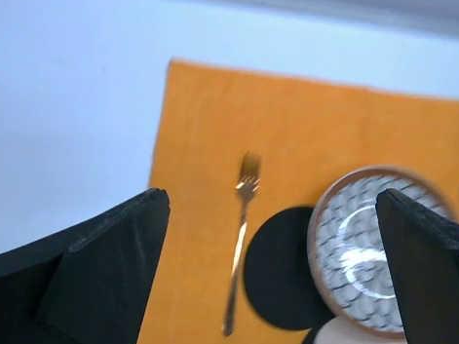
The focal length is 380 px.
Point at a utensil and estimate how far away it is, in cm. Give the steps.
Pixel: (247, 187)
Opposite edges: (222, 331), (253, 153)
Size in pixels = sqrt((253 - 222)^2 + (331 - 153)^2) = 181 px
Physical size ≈ 21.3 cm
Depth = focal length * physical size / size in pixels = 380 * 21.3 / 181 = 44.7 cm
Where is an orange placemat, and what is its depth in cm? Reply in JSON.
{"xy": [314, 131], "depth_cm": 52.7}
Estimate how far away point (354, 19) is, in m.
0.619
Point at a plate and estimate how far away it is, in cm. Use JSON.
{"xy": [350, 272], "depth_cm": 46.4}
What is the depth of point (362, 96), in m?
0.562
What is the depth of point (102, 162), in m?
0.461
